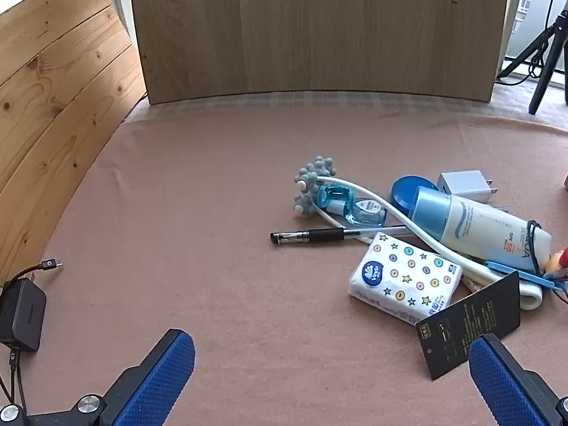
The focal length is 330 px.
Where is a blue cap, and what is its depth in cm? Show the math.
Position in the image: (431, 211)
Edges: (412, 207), (447, 218)
Size in pixels = √((447 - 412)² + (218 - 207)²) = 37 px
Real size ≈ 3.0 cm
Distance = focal length · real size / size in pixels = 330 · 3.0 / 37 = 26.8 cm
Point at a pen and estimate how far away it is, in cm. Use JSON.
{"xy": [329, 233], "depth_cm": 28.8}
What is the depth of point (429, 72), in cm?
43.2
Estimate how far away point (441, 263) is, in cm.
24.7
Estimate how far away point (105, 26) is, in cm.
36.2
